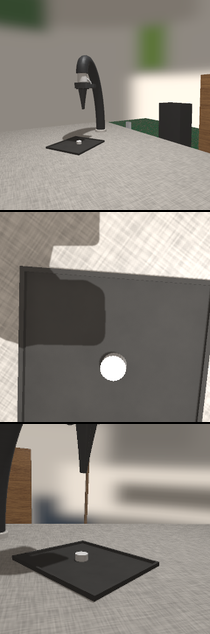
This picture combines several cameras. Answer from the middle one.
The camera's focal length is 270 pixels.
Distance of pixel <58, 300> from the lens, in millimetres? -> 355 millimetres
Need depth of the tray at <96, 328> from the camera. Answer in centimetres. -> 35.2 centimetres
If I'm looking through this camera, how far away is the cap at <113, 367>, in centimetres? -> 33.7 centimetres
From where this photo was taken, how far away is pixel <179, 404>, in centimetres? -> 34.8 centimetres
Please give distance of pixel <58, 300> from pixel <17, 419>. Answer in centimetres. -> 16.5 centimetres
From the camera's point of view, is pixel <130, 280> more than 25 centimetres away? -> yes
